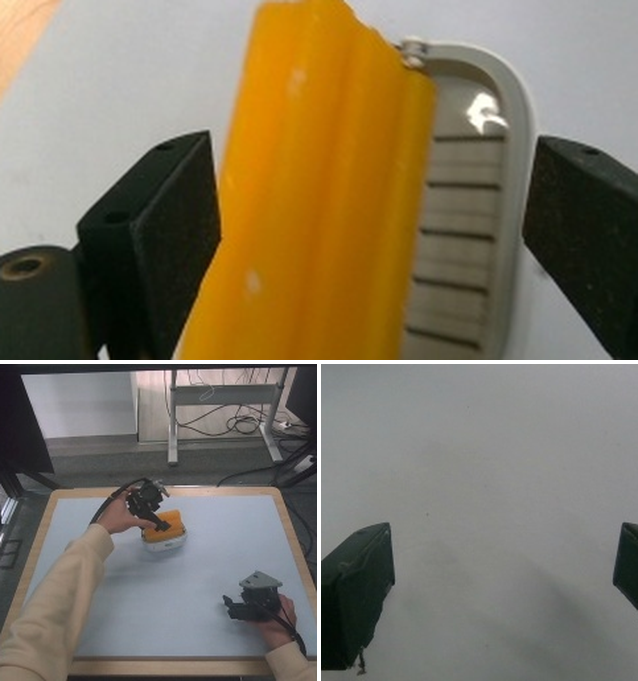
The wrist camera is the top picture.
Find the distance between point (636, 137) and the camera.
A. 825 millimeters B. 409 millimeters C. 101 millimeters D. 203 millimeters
D.
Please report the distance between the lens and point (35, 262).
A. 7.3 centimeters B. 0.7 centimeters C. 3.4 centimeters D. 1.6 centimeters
A.
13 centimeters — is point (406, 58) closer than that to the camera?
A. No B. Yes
A.
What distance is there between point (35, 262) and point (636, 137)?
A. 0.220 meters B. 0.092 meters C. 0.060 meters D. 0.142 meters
A.
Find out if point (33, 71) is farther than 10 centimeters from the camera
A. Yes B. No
A.
